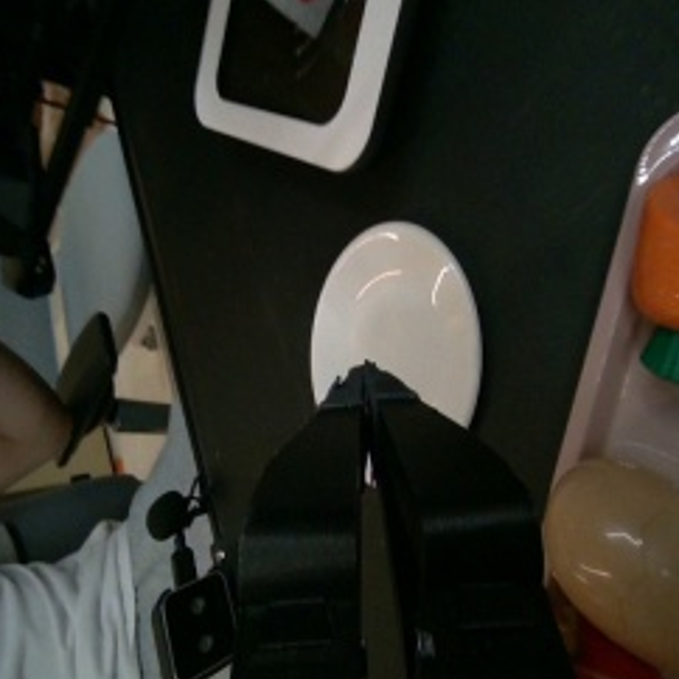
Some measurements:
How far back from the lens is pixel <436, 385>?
roughly 0.200 m

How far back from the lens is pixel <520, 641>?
roughly 0.067 m

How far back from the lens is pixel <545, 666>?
roughly 0.064 m

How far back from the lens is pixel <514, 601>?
roughly 0.071 m

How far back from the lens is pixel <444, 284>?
roughly 0.198 m

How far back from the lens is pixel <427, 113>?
roughly 0.216 m

